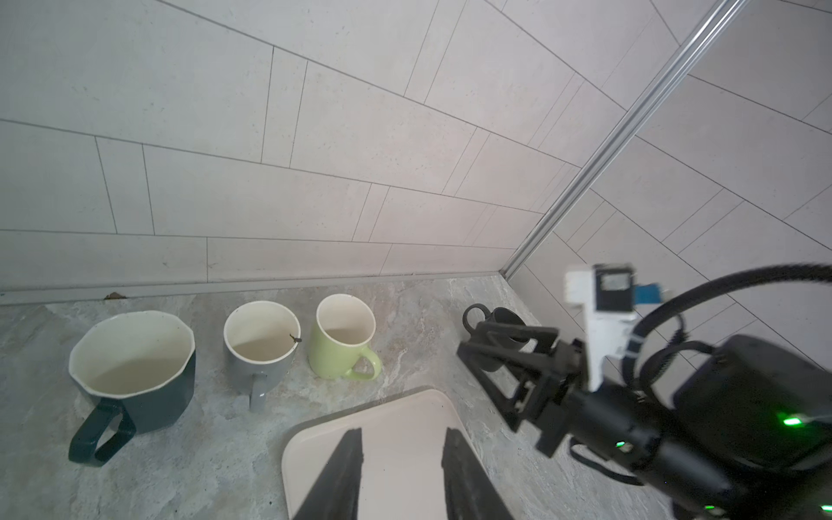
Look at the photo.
Operator: If the image is turned a quarter turn counterclockwise, does the light green mug located at (345, 320) end up higher or lower than the black mug located at (134, 356)?
Robot: Higher
Operator: If the black mug located at (134, 356) were nudged slightly to the right from the camera's view, would the black mug located at (134, 356) and the grey mug located at (261, 331) end up closer together or further apart?
Robot: Closer together
Operator: Of the two upright gridlines in a rule-of-thirds overlay, which one, right or left, is more distant from the grey mug located at (261, 331)?
Robot: Right
